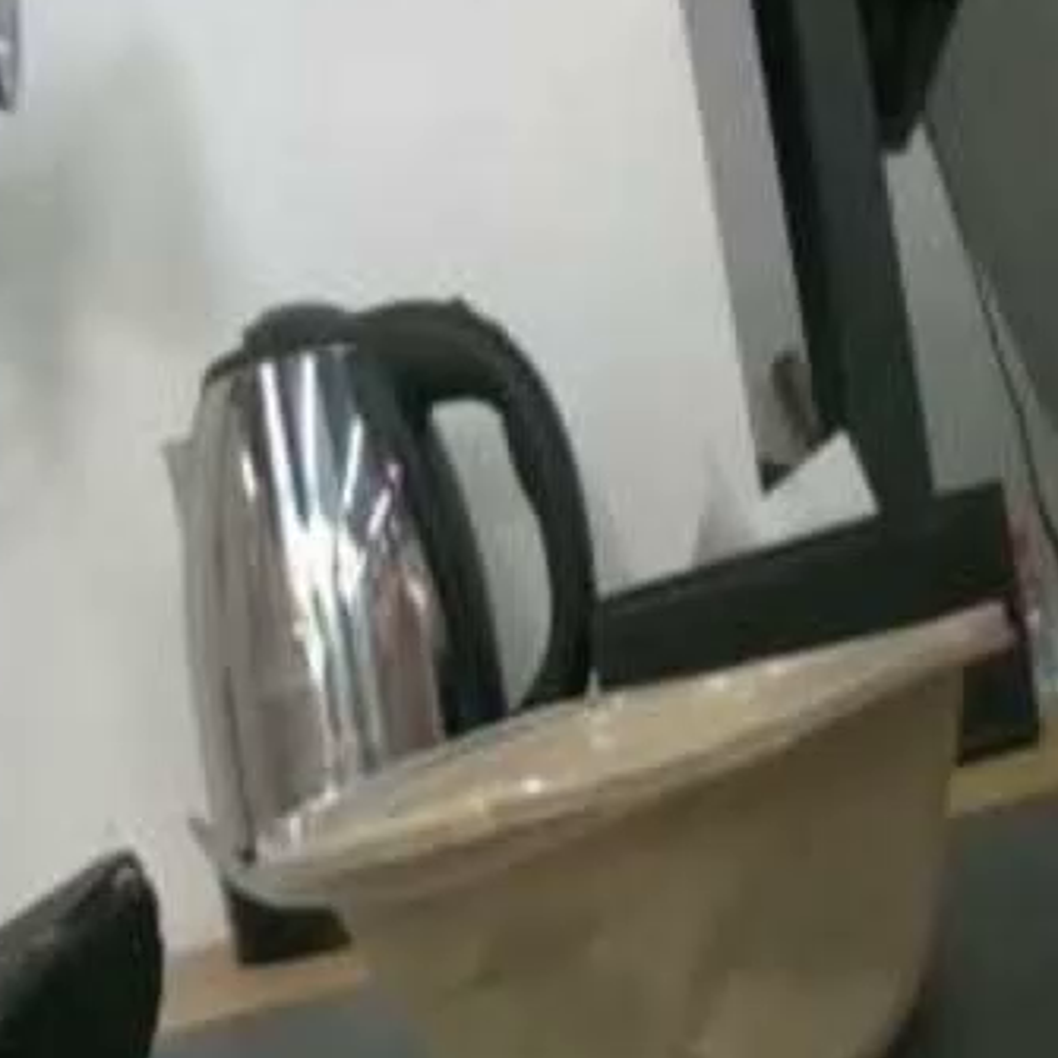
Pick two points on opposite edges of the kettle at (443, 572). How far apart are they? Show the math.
True size ≈ 19.6 cm
Endpoints: (188, 593), (591, 560)
Size in pixels = √((591 − 188)² + (593 − 560)²) = 404 px
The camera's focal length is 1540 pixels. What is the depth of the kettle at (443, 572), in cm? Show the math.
Distance = focal length × true size / size in pixels = 1540 × 19.6 / 404 = 74.7 cm
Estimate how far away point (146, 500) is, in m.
0.881
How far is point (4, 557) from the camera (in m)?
0.889
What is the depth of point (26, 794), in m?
0.897
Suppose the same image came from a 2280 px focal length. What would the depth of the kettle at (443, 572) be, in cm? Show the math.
Distance = focal length × true size / size in pixels = 2280 × 19.6 / 404 = 110.6 cm
